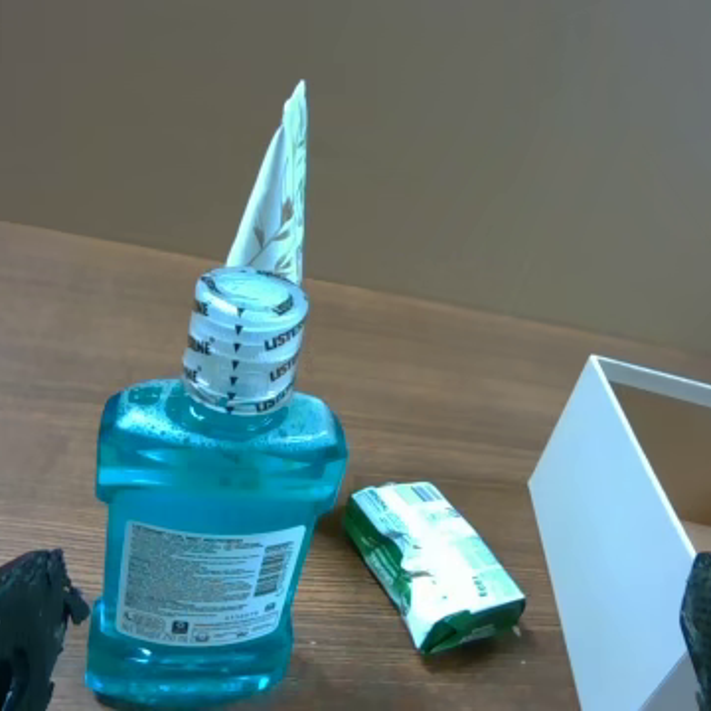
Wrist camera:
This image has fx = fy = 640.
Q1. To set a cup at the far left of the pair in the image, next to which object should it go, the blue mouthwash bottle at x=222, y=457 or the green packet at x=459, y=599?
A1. The blue mouthwash bottle

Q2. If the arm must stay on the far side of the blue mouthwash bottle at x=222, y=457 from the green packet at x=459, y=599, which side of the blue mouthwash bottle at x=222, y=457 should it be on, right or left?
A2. Left

